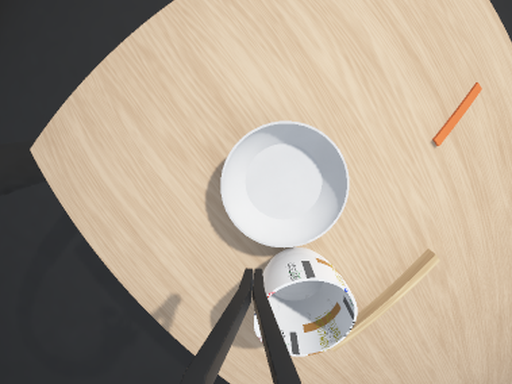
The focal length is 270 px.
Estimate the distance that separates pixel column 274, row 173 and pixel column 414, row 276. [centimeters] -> 21.2
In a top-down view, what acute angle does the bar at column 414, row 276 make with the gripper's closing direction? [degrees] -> 47
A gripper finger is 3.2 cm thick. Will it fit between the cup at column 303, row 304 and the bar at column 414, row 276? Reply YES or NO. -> YES
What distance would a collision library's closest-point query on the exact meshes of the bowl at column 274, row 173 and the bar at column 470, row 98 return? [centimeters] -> 12.4
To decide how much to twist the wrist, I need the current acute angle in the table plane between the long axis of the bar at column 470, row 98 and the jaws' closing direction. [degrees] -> 49
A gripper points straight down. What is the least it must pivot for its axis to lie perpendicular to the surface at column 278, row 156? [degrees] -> 0
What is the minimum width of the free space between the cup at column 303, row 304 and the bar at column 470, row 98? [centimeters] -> 18.3
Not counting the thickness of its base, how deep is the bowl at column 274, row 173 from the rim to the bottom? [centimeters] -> 2.3
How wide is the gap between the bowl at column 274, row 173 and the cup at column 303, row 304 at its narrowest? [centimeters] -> 0.8
